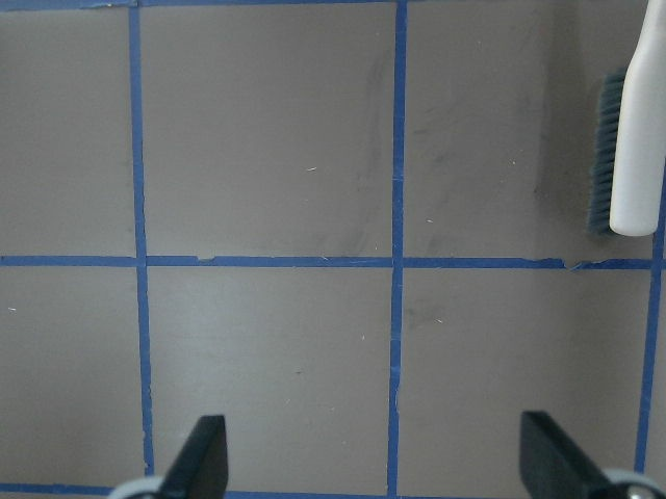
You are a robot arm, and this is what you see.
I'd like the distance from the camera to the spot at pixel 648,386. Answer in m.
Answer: 0.454
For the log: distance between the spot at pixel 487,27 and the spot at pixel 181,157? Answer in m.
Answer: 0.299
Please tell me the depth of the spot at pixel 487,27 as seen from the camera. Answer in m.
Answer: 0.424
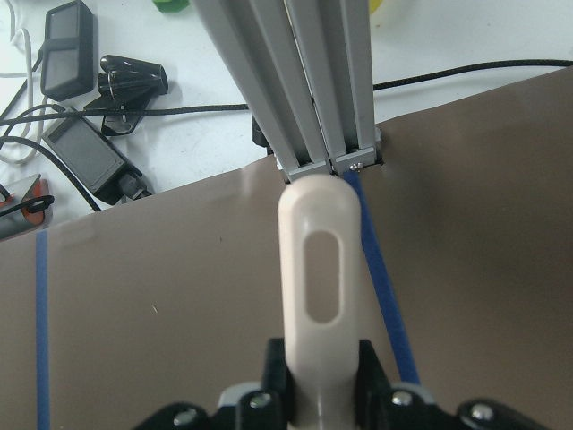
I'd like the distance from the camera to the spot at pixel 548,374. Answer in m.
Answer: 0.227
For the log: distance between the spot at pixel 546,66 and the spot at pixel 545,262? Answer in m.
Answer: 0.198
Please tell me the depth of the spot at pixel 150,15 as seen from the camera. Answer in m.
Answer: 0.476
